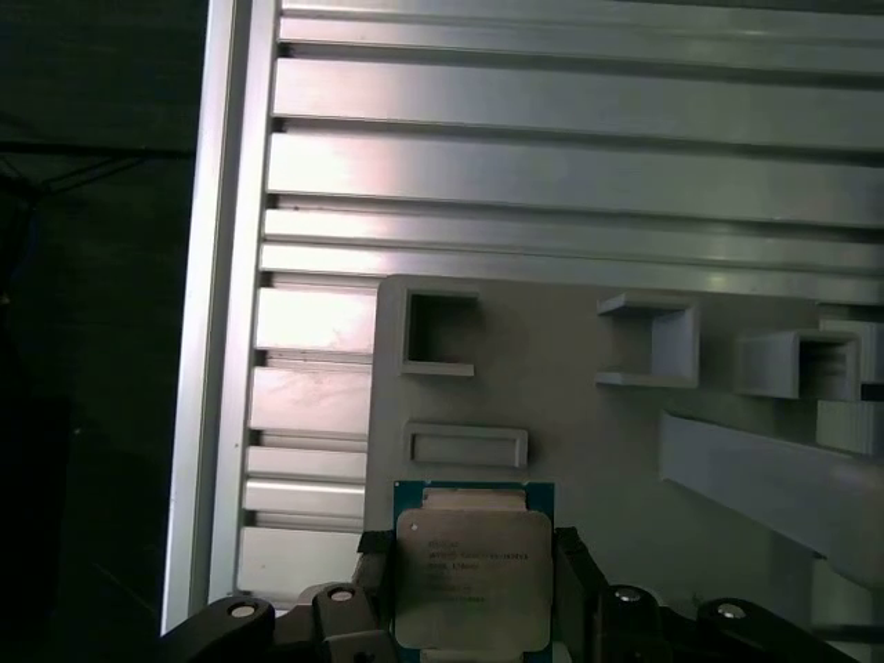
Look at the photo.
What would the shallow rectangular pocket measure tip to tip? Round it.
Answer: 6 centimetres
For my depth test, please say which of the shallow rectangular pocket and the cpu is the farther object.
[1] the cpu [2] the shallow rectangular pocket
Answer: [2] the shallow rectangular pocket
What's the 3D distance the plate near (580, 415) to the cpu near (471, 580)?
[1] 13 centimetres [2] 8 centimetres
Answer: [1] 13 centimetres
